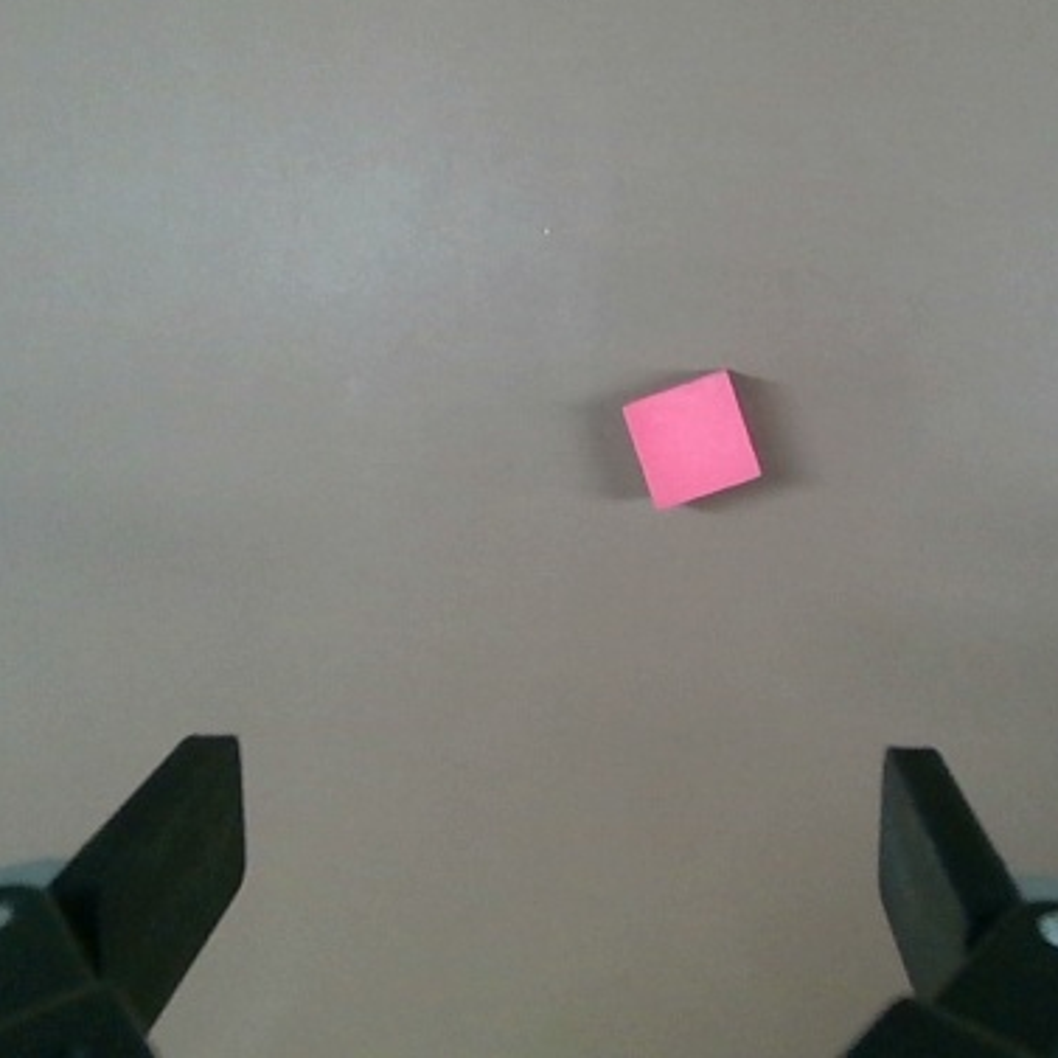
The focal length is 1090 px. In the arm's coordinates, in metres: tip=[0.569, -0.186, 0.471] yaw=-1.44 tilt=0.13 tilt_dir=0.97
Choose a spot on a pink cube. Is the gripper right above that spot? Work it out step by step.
Pink cube: at (688, 427)
Spot straight below the gripper: (695, 500)
Error right in the image ≈ 0.000 m
Error up in the image ≈ 0.044 m
Image right, in the arm's axes = (cos(yaw), sin(yaw)) = (cos(-1.44), sin(-1.44)) = (0.130, -0.991)
Image up, in the arm's axes = (-sin(yaw), cos(yaw)) = (0.991, 0.130)
Move = error right * image right + error up * image up = 0.000 * (0.130, -0.991) + 0.044 * (0.991, 0.130) = (0.044, 0.006) m
New position = tip + move = (0.569, -0.186) + (0.044, 0.006) = (0.613, -0.180) m
Length of the move = sqrt(0.044^2 + 0.006^2) = 0.044 m
Lined up (within 0.02 m)? 0.044 >= 0.02, so no
